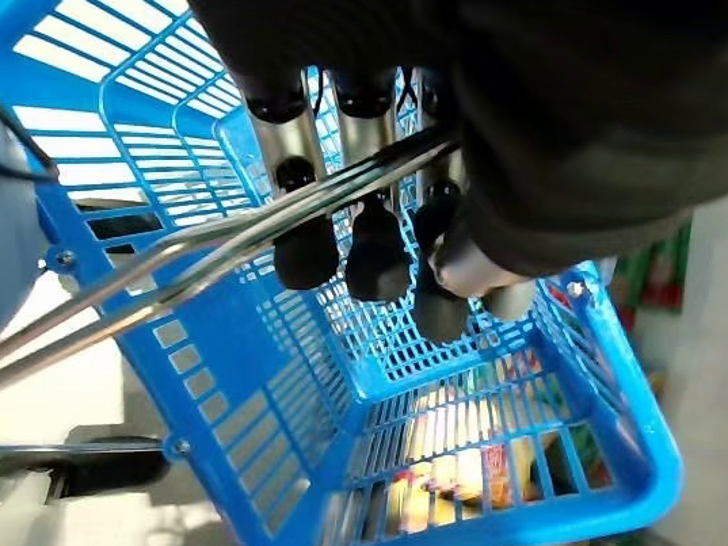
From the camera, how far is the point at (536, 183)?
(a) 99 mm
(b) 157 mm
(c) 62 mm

c

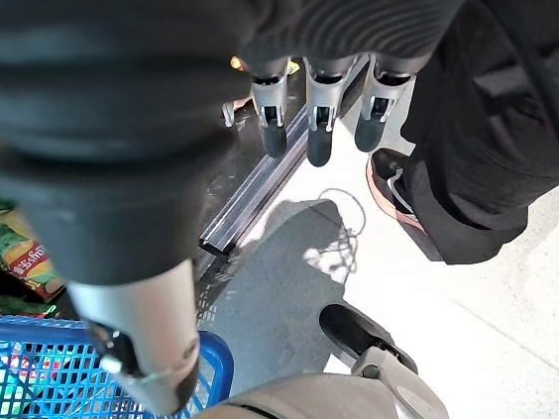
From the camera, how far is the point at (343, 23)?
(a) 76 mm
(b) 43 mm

a

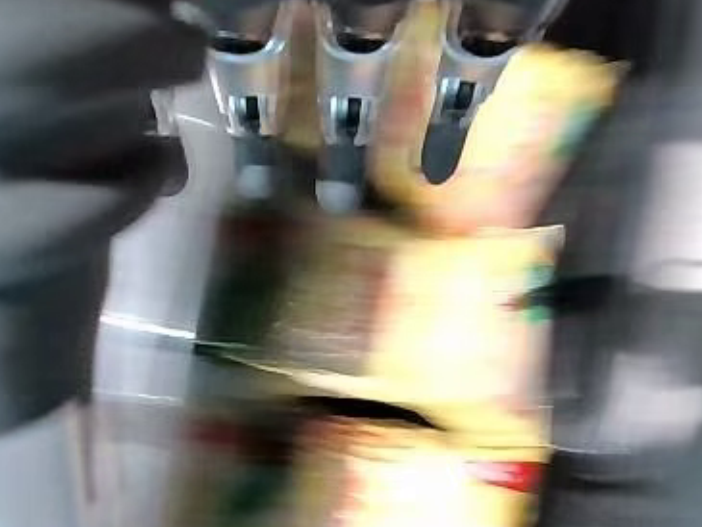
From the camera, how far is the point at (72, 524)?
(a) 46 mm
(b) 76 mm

b

